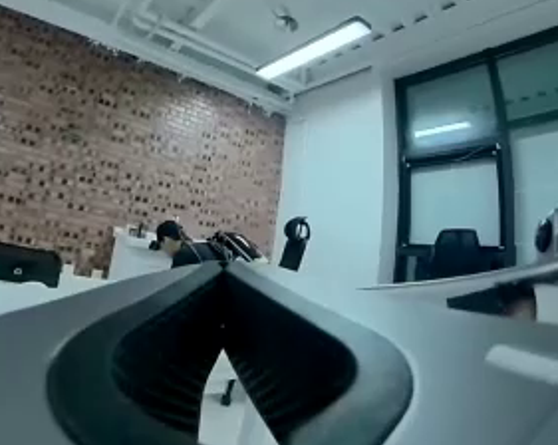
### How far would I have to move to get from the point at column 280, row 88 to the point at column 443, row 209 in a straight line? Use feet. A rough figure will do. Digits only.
8

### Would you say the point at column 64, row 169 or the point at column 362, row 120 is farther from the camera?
point at column 362, row 120

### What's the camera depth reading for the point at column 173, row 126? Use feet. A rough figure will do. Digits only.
9

